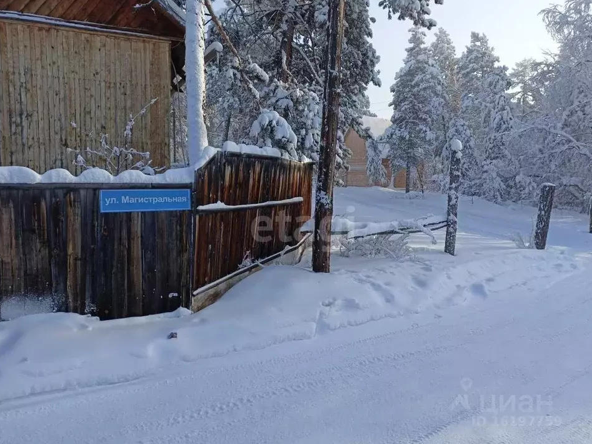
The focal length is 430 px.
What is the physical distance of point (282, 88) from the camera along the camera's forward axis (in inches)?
452

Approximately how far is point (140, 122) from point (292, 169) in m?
3.07

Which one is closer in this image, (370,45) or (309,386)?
(309,386)

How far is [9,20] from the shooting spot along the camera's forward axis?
7352 mm

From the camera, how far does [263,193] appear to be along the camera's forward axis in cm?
705

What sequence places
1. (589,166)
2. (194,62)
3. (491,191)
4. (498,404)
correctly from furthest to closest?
(491,191), (589,166), (194,62), (498,404)

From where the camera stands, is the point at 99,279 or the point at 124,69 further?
the point at 124,69

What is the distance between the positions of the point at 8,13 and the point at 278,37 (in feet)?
24.1

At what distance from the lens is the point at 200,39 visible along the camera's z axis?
21.3ft

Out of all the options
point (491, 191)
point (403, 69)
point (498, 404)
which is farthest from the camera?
point (403, 69)

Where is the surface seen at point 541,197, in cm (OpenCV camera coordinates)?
(578, -58, 999)

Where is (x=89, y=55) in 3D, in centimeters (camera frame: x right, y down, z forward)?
(-379, -304, 798)

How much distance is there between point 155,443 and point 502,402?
106 inches

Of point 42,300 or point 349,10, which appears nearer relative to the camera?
point 42,300

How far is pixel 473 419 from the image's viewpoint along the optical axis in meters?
3.22

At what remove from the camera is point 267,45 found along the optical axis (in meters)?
13.0

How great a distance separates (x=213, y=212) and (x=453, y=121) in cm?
2652

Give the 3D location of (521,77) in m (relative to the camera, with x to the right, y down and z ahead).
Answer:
(15.43, -9.87, 29.27)

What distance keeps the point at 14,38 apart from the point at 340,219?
21.0 ft

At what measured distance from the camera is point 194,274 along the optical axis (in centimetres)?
523

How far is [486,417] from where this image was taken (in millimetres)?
3248

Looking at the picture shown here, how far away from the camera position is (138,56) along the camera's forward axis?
8288mm

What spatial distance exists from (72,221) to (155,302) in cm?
128
